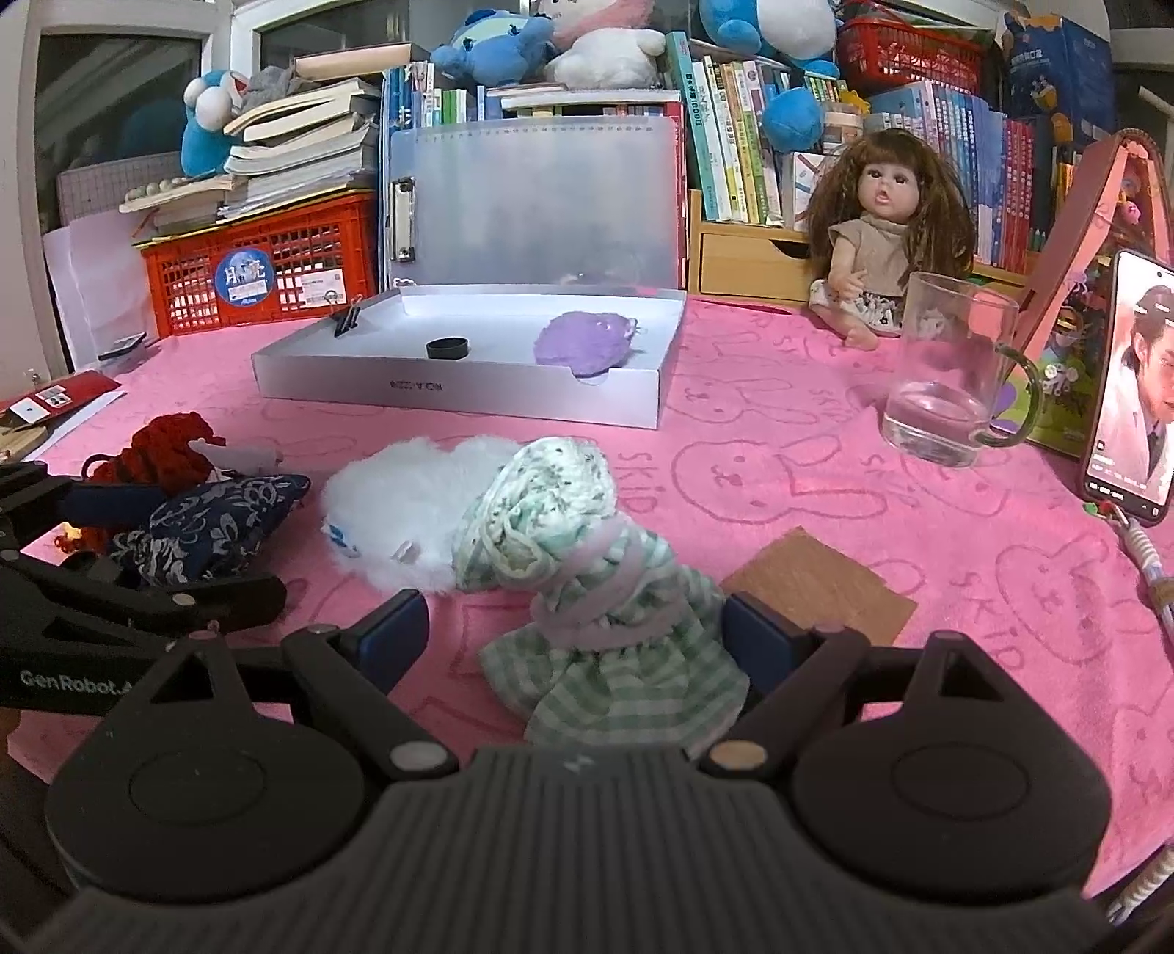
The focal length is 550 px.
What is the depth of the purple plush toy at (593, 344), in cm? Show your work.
Real span: about 6.6 cm
Endpoints: (536, 341), (629, 347)
Span in the image = sqrt((629 - 536)^2 + (347 - 341)^2) = 93 px
Distance = focal length * real span / span in the image = 550 * 6.6 / 93 = 39.0 cm
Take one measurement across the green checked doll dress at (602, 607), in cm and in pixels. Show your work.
Real span: about 6.0 cm
Endpoints: (499, 697), (670, 549)
Span in the image = sqrt((670 - 499)^2 + (697 - 549)^2) = 226 px
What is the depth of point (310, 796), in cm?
4.5
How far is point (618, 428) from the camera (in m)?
0.309
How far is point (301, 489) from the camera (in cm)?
20.8
